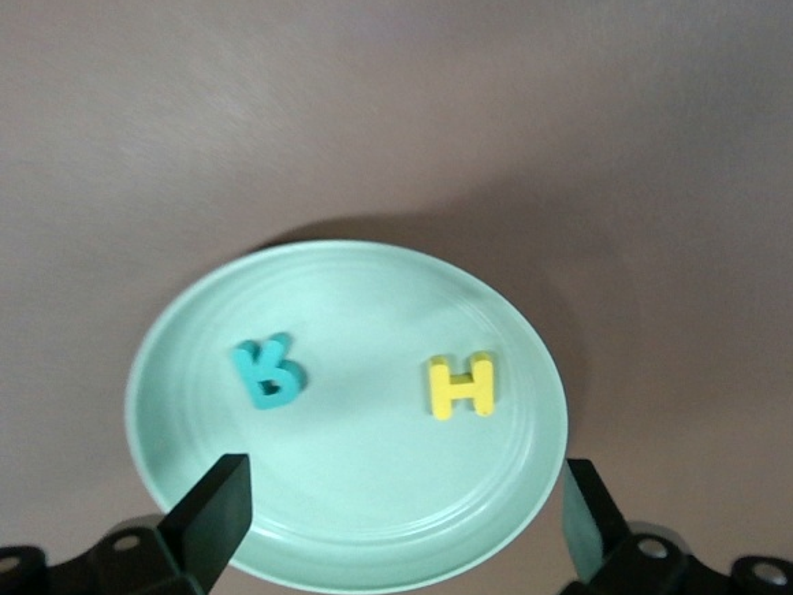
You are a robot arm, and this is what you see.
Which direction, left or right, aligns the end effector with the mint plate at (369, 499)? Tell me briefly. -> For alignment with the mint plate at (369, 499), the direction of travel is left.
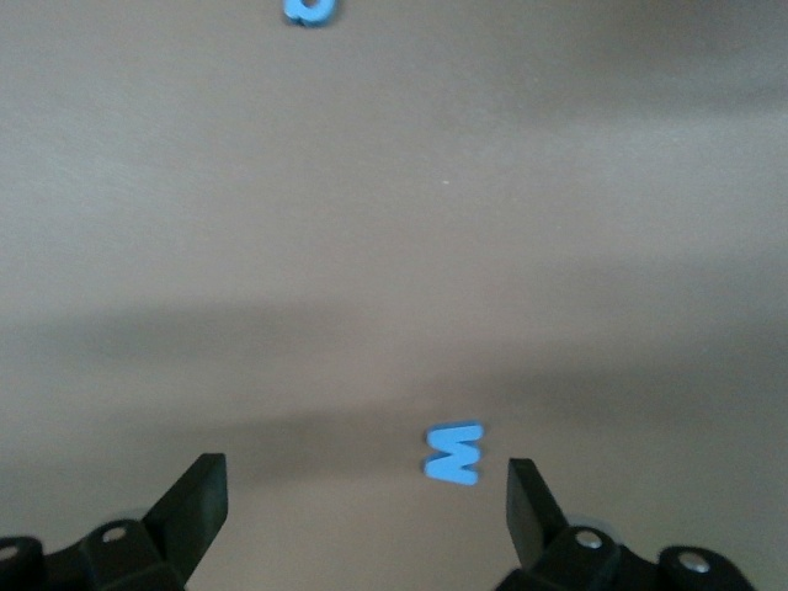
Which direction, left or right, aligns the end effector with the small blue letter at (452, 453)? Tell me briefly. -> For alignment with the small blue letter at (452, 453), the direction of travel is right.
